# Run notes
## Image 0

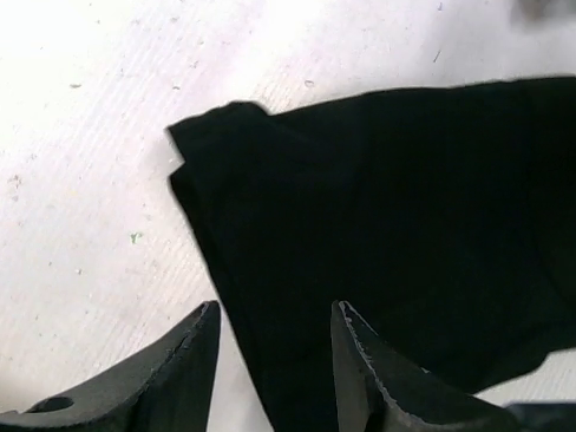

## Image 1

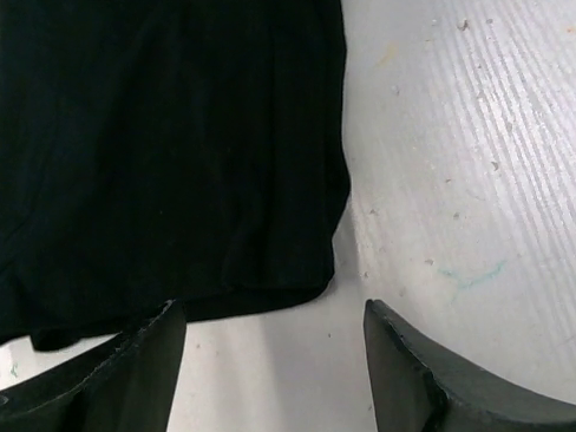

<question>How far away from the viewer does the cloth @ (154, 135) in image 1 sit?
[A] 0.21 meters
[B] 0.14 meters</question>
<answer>[A] 0.21 meters</answer>
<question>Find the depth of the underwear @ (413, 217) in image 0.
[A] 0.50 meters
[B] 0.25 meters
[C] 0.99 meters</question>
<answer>[B] 0.25 meters</answer>
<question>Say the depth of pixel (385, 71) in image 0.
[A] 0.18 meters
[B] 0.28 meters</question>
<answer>[B] 0.28 meters</answer>
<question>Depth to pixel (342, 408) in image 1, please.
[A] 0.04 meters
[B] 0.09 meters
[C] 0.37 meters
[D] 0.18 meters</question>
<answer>[D] 0.18 meters</answer>
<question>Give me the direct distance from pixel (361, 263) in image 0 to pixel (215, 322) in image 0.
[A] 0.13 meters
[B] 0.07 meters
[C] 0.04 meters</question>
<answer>[A] 0.13 meters</answer>
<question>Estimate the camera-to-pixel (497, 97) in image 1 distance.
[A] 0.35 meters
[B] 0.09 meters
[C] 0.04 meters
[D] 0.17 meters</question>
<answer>[D] 0.17 meters</answer>
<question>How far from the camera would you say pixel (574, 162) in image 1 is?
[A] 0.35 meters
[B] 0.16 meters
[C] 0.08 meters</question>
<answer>[B] 0.16 meters</answer>
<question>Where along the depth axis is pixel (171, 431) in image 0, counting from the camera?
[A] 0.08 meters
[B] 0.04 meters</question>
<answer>[A] 0.08 meters</answer>
